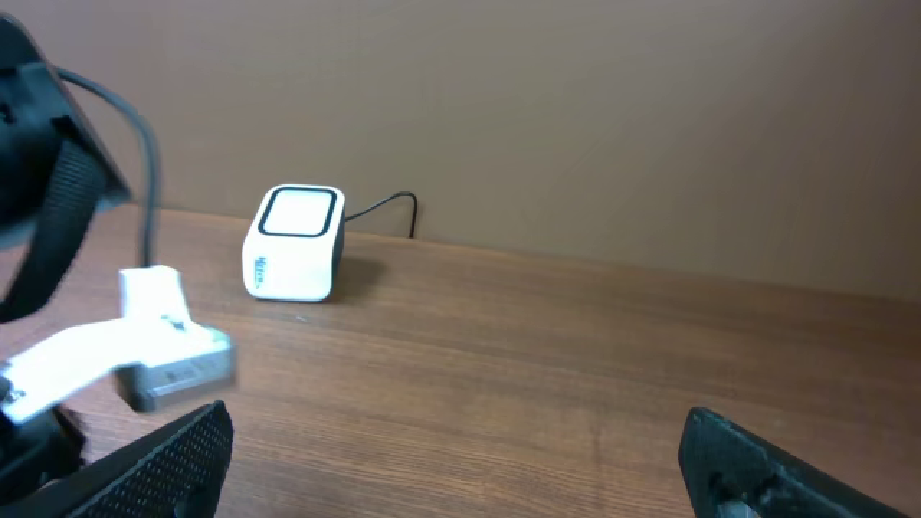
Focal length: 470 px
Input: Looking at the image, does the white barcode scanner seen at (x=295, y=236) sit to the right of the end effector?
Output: No.
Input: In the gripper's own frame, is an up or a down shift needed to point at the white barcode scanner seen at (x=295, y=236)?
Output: Down.
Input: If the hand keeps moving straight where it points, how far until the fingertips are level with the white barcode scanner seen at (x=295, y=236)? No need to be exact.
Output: About 37 centimeters.
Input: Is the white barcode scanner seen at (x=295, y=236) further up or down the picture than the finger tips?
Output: Up.
